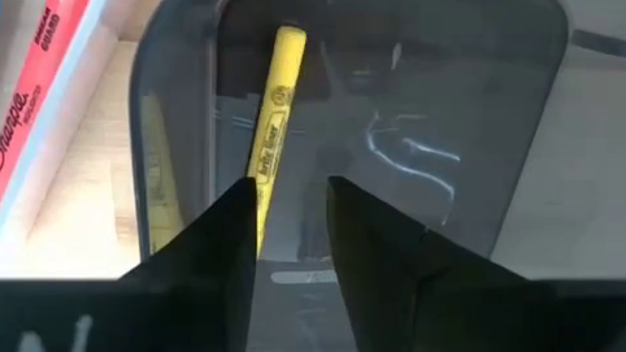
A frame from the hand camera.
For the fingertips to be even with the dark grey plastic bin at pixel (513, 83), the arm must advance 4.9 centimetres.
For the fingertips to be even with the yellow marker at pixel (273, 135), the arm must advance 3.5 centimetres.
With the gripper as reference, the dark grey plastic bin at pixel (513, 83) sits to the right.
